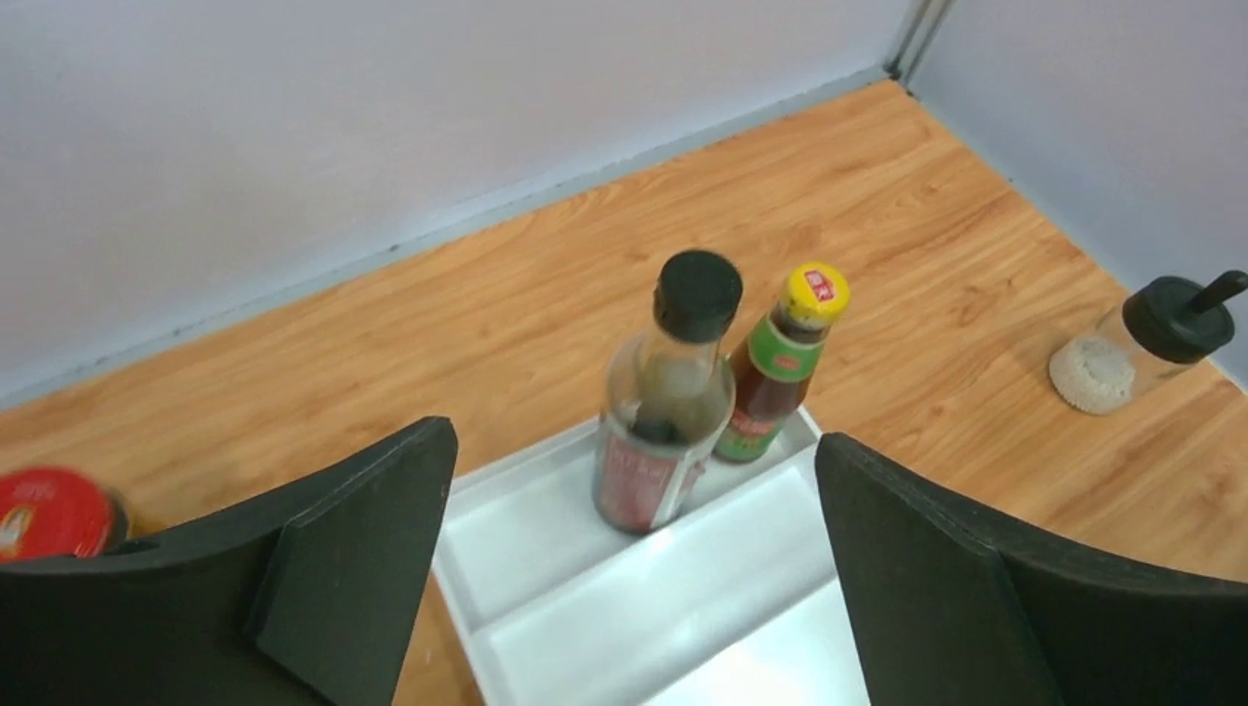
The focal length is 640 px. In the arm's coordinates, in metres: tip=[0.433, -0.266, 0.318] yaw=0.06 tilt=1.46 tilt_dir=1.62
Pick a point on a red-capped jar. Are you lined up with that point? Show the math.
Red-capped jar: pixel (62, 515)
Going straight down, the gripper lands at: (601, 652)
Error right in the picture ≈ -0.246 m
Error up in the picture ≈ 0.027 m
Picture right, in the arm's axes = (cos(yaw), sin(yaw)) = (cos(0.06), sin(0.06)) = (0.998, 0.060)
Picture up, in the arm's axes = (-sin(yaw), cos(yaw)) = (-0.060, 0.998)
Move = error right × picture right + error up × picture up = -0.246 × (0.998, 0.060) + 0.027 × (-0.060, 0.998) = (-0.247, 0.012) m
Target = tip + move = (0.433, -0.266) + (-0.247, 0.012) = (0.186, -0.254) m
Distance to move = √((-0.247)² + 0.012²) = 0.247 m
Lined up (within 0.02 m)? 0.247 ≥ 0.02, so no
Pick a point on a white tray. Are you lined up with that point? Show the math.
White tray: pixel (682, 617)
Going straight down, the gripper lands at: (601, 652)
Error right in the picture ≈ 0.051 m
Error up in the picture ≈ 0.023 m
Picture right, in the arm's axes = (cos(yaw), sin(yaw)) = (cos(0.06), sin(0.06)) = (0.998, 0.060)
Picture up, in the arm's axes = (-sin(yaw), cos(yaw)) = (-0.060, 0.998)
Move = error right × picture right + error up × picture up = 0.051 × (0.998, 0.060) + 0.023 × (-0.060, 0.998) = (0.050, 0.026) m
Target = tip + move = (0.433, -0.266) + (0.050, 0.026) = (0.483, -0.240) m
Distance to move = √(0.050² + 0.026²) = 0.056 m
Lined up (within 0.02 m)? 0.056 ≥ 0.02, so no
